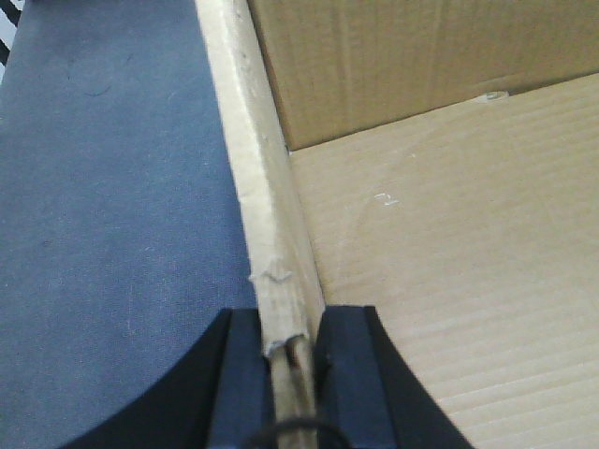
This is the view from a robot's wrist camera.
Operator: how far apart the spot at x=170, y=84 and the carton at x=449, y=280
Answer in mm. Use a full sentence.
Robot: The segment joining the spot at x=170, y=84 and the carton at x=449, y=280 has a length of 410 millimetres.
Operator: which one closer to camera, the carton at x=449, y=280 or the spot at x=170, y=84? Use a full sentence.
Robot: When the carton at x=449, y=280 and the spot at x=170, y=84 are compared by distance to the camera, the closer is the carton at x=449, y=280.
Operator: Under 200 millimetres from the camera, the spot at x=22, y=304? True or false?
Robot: False
